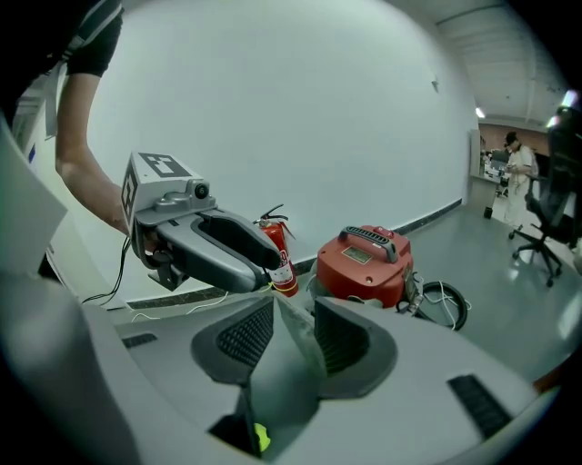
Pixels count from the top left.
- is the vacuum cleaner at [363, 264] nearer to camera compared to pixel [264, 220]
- yes
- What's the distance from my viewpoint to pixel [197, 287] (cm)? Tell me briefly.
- The z-distance from the camera to pixel [197, 287] is 71.5 centimetres.
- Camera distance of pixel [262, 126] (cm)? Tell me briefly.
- In this image, the depth of pixel [262, 126] is roughly 47.9 centimetres.
